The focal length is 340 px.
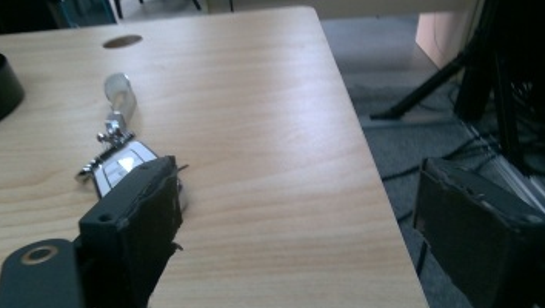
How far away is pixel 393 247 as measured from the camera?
0.492 ft

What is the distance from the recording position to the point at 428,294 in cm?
80.5

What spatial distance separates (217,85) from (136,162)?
0.13m

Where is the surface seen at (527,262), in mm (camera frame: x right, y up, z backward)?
(48, -21, -63)

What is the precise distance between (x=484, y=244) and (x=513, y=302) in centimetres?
1.2

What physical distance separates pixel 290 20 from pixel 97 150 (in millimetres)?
298

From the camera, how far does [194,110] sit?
266 millimetres

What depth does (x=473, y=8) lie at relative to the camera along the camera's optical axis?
1.46 m

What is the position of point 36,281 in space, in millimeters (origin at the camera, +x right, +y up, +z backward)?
(-39, -21, -54)

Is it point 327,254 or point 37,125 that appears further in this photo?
point 37,125

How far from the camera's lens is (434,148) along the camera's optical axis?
1248 mm

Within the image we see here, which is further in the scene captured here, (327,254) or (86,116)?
(86,116)

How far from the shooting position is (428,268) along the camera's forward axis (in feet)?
2.82

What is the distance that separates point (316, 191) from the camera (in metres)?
0.18

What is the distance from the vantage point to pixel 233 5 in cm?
148.2

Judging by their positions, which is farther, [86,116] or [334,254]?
[86,116]

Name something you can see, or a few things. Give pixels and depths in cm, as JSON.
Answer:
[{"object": "fob", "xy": [123, 159], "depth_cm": 19.5}]

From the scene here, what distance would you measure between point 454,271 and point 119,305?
0.08 m
